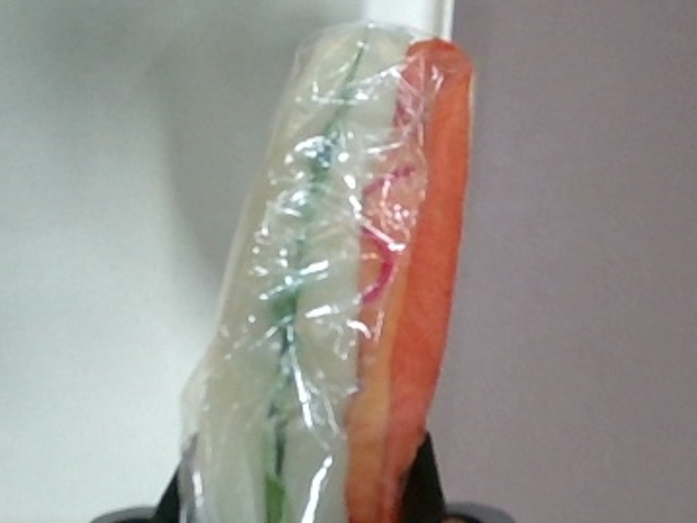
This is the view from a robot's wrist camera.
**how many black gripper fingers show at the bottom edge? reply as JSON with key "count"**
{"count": 2}

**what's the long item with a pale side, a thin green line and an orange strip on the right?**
It looks like a wrapped sandwich.

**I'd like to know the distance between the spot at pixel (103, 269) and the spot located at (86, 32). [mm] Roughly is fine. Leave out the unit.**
97

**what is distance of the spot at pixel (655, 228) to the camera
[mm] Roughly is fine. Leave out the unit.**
325

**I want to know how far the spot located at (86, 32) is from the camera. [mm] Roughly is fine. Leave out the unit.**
290

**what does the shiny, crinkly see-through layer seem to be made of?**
Clear plastic film

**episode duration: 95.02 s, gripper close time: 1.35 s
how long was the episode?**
The episode lasted 95.02 s.

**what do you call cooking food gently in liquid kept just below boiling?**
Simmering

